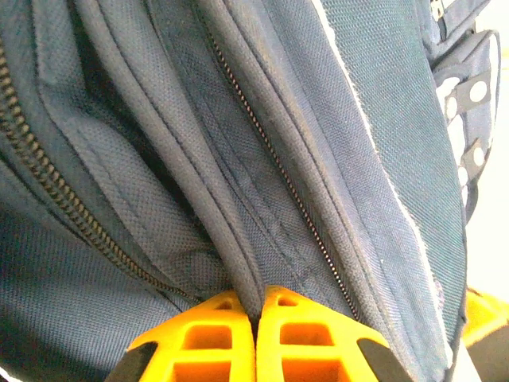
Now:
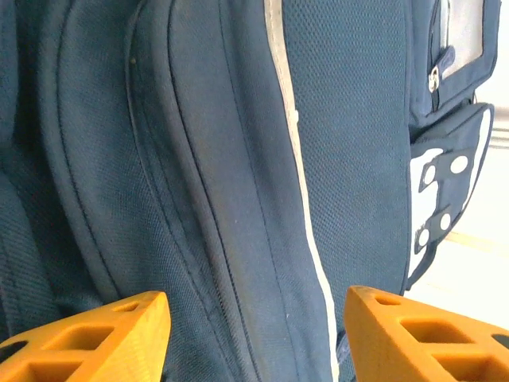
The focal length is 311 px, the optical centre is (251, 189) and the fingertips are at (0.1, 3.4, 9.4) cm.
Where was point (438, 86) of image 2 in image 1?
[442, 14]
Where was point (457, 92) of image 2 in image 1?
[462, 20]
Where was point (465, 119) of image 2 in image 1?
[474, 47]
